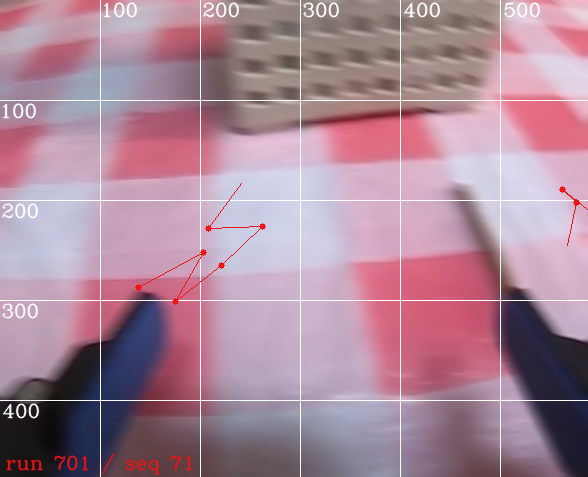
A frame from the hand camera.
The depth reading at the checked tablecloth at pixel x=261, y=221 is 19.8 cm.
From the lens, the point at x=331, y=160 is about 22.2 cm away.
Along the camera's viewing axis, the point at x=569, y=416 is 7.2 cm out.
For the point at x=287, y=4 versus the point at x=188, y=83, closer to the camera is the point at x=287, y=4.
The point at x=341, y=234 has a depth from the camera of 19.3 cm.
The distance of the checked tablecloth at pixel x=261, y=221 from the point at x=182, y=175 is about 5.0 cm.
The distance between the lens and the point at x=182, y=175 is 21.7 cm.
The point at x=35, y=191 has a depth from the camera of 21.3 cm.
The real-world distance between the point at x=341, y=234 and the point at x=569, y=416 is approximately 13.1 cm.
